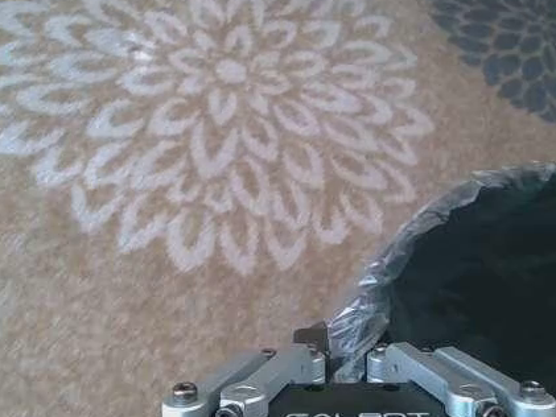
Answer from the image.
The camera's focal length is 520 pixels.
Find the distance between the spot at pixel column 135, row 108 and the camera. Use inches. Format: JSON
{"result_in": 19.6}
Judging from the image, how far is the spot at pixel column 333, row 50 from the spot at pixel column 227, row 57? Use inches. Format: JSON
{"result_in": 4.9}
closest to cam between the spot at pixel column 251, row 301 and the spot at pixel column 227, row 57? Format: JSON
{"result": "spot at pixel column 251, row 301"}
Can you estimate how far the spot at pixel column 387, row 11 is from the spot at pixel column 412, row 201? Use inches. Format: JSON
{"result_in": 10.6}
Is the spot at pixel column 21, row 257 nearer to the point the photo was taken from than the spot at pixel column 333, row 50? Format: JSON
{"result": true}
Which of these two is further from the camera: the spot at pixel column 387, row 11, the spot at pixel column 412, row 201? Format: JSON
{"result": "spot at pixel column 387, row 11"}
